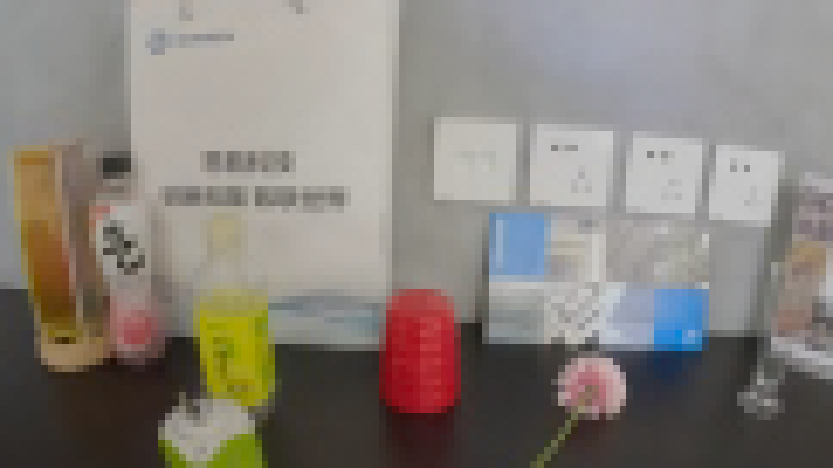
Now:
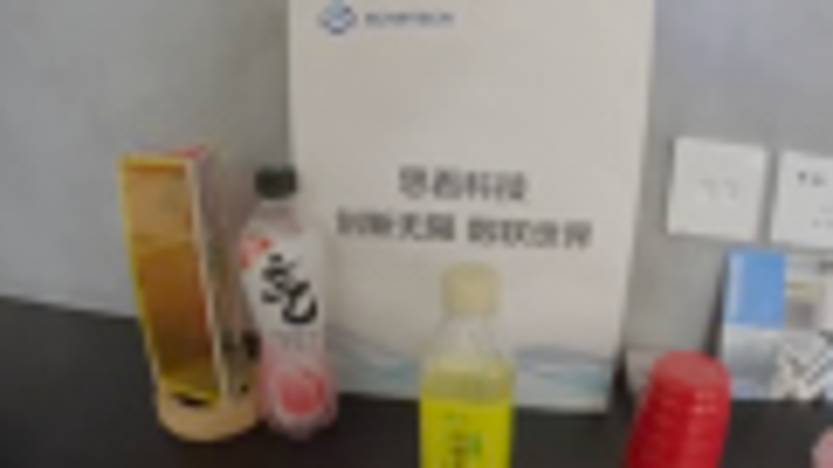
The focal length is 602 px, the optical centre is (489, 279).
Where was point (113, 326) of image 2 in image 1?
[14, 297]
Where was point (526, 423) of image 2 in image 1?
[316, 359]
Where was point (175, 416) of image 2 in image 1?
[51, 352]
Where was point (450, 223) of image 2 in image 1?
[241, 193]
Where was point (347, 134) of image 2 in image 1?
[166, 127]
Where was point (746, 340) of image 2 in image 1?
[511, 290]
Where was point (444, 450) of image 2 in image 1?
[211, 355]
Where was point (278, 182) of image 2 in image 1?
[117, 165]
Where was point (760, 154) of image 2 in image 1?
[513, 128]
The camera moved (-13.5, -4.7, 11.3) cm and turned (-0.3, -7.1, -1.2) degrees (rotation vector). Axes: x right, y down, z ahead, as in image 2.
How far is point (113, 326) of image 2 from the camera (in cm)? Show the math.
Same point in image 1: (14, 297)
Lens distortion: too large to triangulate
Depth by eye ≈ 59.4 cm
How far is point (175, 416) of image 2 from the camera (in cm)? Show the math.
Same point in image 1: (51, 352)
Lens distortion: too large to triangulate
Depth by eye ≈ 43.3 cm
